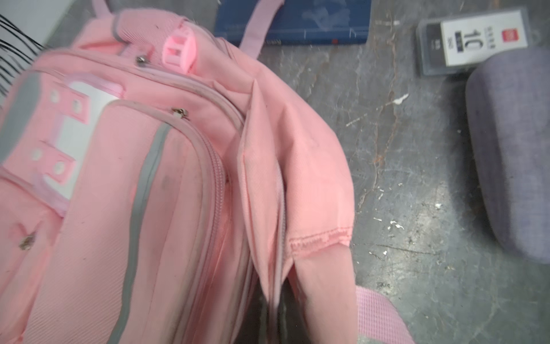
How far away from the viewer does the spot at x=47, y=136 sit in centimetres? Digits only. 18.7
How far from the spot at x=294, y=271 is the spot at x=414, y=128 in centimetres? Digits only. 18.9
Report the depth value at the spot at x=414, y=128. Report lengths in centimetres. Digits only. 19.1
Check whether the distance from the camera to the spot at x=268, y=215 is below 6.1 centimetres. Answer yes or no. no
Okay, the spot at x=294, y=271 versus the spot at x=134, y=106: which one's closer to the camera? spot at x=294, y=271
